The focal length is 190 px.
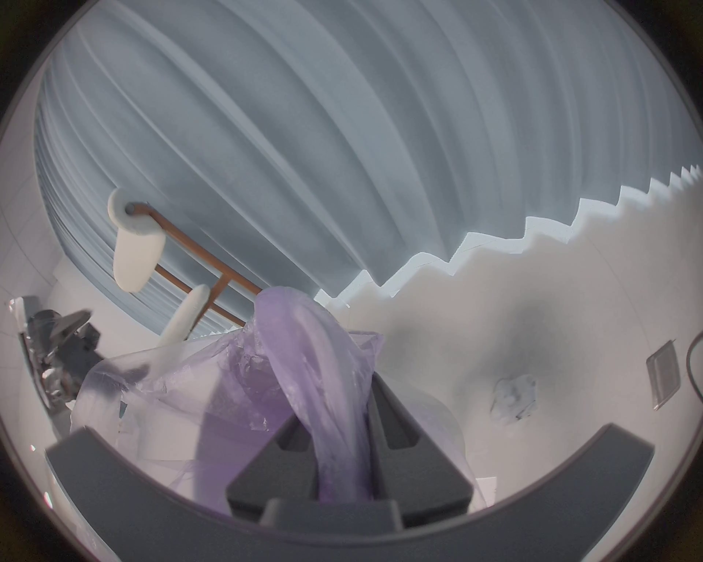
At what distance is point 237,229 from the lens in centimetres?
57.6

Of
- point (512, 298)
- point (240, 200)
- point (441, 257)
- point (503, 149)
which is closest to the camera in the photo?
point (503, 149)

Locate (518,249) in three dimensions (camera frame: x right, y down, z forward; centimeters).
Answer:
(47.4, -9.3, 42.3)

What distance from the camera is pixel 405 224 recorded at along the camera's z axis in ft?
1.732

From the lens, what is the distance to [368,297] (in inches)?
26.48

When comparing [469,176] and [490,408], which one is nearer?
[490,408]

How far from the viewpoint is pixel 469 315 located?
1.387ft

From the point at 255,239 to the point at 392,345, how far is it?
0.569 meters

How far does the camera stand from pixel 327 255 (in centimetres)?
63.6

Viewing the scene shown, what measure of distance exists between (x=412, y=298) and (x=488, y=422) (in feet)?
1.253

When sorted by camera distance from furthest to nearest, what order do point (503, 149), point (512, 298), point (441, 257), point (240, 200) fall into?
point (441, 257)
point (240, 200)
point (512, 298)
point (503, 149)

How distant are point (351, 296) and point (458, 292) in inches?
15.32

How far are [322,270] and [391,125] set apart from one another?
473mm

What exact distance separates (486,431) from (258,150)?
0.832 m

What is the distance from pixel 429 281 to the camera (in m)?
0.560

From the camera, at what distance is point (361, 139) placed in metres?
0.367

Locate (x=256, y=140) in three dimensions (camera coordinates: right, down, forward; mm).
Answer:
(-194, -293, 311)

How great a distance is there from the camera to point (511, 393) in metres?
0.255

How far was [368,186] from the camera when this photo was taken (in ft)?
1.488

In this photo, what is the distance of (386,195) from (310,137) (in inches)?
9.42

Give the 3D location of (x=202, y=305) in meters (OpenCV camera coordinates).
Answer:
(-0.371, 0.059, 0.399)

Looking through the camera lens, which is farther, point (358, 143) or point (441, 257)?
point (441, 257)

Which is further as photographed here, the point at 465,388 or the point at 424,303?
the point at 424,303
